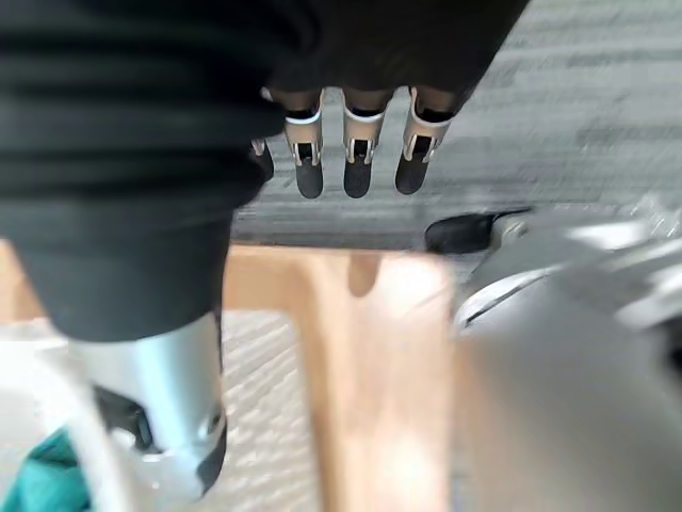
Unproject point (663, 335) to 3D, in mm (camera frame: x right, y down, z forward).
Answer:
(147, 30, 141)

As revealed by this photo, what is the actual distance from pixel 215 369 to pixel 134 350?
24 millimetres

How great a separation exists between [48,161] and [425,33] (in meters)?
0.068

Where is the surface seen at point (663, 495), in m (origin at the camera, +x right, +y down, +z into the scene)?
(0.122, 0.083, 0.113)

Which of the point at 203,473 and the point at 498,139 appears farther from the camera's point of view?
the point at 498,139

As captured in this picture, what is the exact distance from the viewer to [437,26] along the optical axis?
2.41 inches

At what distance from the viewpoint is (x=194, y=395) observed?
7.5 cm

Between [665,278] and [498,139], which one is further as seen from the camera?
[498,139]

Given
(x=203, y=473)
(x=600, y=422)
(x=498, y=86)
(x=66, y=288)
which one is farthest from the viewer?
(x=498, y=86)

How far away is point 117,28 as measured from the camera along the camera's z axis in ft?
0.130

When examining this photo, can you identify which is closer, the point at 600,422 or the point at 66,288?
the point at 66,288

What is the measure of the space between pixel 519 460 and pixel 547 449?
14 mm

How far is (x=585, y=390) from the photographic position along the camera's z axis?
14.8 centimetres

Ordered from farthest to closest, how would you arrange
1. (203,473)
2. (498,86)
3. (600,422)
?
1. (498,86)
2. (600,422)
3. (203,473)

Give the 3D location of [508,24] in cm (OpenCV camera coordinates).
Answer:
(3.5, -4.9, 6.3)

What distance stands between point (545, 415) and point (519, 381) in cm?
2.0

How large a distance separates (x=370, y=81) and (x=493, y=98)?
0.700 m

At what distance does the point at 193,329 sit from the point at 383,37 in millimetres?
70

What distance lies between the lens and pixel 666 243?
167 millimetres

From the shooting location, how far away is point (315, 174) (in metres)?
0.163

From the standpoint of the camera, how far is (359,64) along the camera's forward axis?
6.8 cm

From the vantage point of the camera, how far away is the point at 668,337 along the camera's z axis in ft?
0.456

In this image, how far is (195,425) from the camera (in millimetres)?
77
